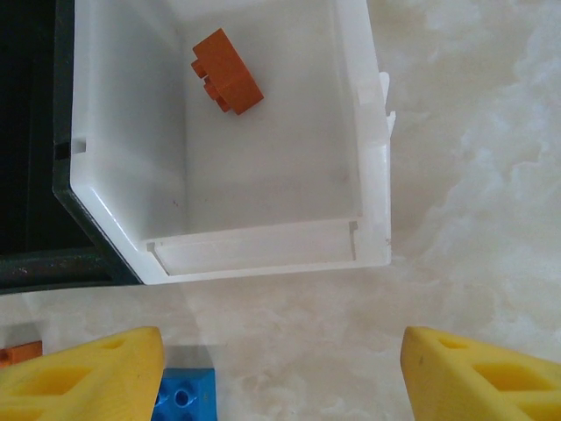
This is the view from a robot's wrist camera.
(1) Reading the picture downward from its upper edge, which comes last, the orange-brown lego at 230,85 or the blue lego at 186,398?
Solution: The blue lego.
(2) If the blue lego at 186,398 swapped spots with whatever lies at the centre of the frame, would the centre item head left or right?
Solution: Left.
